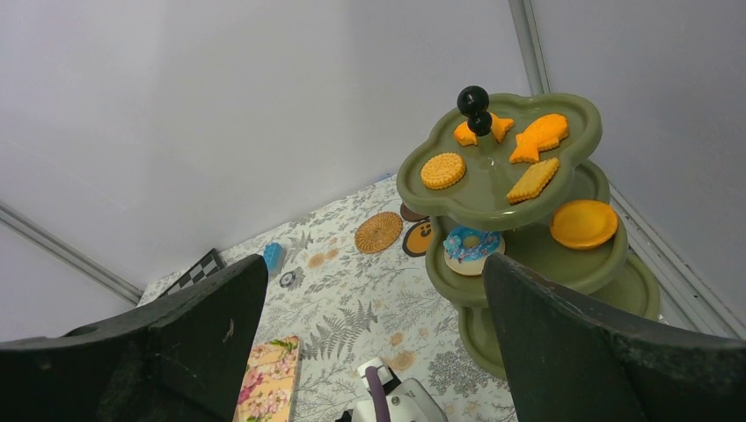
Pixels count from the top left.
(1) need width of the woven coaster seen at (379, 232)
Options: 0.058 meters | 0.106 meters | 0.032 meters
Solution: 0.106 meters
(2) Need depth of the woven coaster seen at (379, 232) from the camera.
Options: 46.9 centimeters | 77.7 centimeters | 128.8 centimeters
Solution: 77.7 centimeters
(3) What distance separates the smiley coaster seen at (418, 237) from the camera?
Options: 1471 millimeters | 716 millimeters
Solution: 716 millimeters
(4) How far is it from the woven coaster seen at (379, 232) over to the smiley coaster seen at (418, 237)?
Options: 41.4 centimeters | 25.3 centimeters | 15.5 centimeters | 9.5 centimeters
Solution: 9.5 centimeters
